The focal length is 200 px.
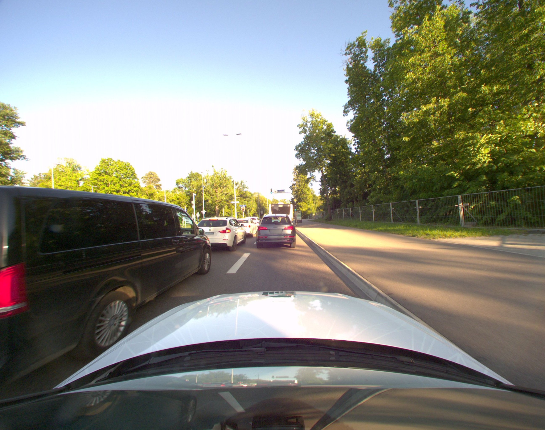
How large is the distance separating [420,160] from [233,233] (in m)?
16.8

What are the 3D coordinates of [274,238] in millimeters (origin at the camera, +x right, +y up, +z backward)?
(-83, -1082, -8910)

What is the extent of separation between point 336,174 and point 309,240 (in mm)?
29145

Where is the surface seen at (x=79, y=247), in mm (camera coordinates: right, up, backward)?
(-1940, -325, -2009)

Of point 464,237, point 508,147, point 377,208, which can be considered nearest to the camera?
point 464,237

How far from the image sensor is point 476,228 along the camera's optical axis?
10102 mm

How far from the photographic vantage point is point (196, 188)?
72.9 m

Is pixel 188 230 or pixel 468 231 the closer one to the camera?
pixel 188 230

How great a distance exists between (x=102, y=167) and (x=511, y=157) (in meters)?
82.1

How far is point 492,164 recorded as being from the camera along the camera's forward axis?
12.0 meters

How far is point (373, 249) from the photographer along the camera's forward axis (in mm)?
7400

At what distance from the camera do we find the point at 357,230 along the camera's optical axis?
15.3 meters

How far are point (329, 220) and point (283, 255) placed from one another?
90.0 ft

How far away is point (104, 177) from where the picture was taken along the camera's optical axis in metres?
58.9

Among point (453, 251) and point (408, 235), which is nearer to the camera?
point (453, 251)

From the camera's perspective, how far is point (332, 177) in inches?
1545

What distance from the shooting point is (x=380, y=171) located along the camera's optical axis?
976 inches

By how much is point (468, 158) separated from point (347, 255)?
36.4 ft

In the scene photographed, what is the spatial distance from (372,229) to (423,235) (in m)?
5.05

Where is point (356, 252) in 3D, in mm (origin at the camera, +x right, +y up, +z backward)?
(2800, -1319, -7121)

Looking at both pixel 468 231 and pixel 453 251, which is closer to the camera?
pixel 453 251

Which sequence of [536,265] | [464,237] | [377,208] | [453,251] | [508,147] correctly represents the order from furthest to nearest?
[377,208]
[508,147]
[464,237]
[453,251]
[536,265]

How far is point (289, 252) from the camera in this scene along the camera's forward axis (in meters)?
8.55
